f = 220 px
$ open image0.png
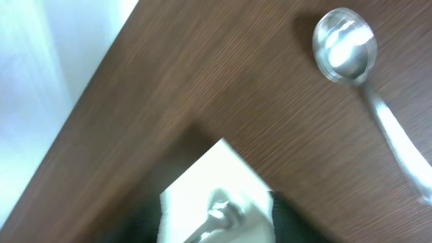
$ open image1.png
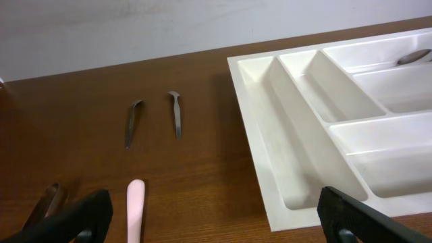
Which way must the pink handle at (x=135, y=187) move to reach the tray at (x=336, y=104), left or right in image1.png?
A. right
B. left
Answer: A.
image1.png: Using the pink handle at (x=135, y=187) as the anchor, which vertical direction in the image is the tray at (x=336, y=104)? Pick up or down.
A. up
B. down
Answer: A.
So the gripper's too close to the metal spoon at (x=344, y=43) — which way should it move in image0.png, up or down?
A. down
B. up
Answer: A.
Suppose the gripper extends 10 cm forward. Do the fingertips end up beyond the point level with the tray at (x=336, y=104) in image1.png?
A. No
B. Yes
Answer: A.
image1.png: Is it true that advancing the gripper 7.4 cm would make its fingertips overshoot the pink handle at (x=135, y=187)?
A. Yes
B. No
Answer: B.
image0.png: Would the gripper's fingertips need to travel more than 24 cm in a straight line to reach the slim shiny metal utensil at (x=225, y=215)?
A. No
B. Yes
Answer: A.
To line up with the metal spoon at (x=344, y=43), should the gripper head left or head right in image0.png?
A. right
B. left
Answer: A.
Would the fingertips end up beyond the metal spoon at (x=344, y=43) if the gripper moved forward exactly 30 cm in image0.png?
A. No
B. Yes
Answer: B.
